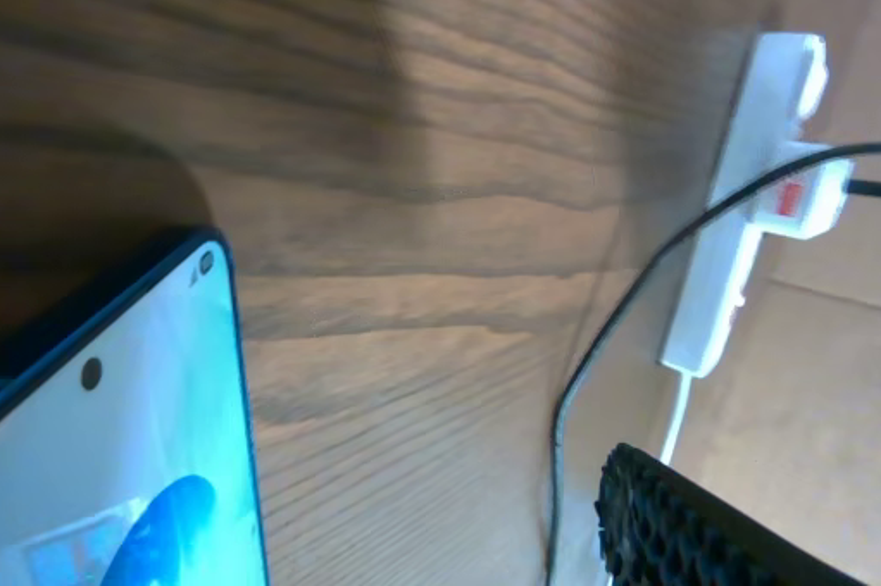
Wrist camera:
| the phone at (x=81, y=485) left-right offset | Left by 3.9 centimetres |
